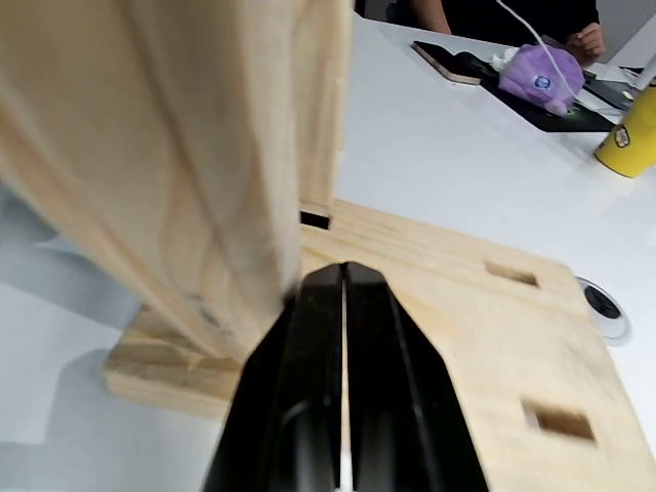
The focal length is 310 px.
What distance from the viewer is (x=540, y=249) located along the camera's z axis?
0.26m

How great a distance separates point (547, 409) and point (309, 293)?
5.19 inches

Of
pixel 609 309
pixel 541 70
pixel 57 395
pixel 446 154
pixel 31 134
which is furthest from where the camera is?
pixel 541 70

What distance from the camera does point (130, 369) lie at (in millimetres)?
115

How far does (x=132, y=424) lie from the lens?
0.12 metres

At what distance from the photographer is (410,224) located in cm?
20.6

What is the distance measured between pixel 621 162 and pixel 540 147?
4.60 inches

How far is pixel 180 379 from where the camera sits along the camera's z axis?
0.12m

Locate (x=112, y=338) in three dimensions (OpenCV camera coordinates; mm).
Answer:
(-98, 35, 139)

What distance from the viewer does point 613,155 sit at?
16.75 inches

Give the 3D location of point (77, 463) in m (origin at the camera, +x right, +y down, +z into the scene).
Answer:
(-0.091, 0.072, 0.109)

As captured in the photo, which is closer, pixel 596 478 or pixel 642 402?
pixel 596 478

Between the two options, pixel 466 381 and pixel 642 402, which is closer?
pixel 466 381

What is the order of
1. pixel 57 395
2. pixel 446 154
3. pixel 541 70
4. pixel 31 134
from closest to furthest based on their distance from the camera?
pixel 31 134 → pixel 57 395 → pixel 446 154 → pixel 541 70

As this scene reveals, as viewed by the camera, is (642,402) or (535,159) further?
(535,159)

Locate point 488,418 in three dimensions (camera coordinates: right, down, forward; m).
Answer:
(0.065, 0.066, 0.130)

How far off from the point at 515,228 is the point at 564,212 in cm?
8.6

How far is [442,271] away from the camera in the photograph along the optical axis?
183 mm

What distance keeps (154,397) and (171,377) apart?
14 mm

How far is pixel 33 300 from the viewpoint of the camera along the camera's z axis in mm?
140

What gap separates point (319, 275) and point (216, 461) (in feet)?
0.15

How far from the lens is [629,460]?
5.11 inches

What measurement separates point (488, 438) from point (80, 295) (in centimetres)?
19.1
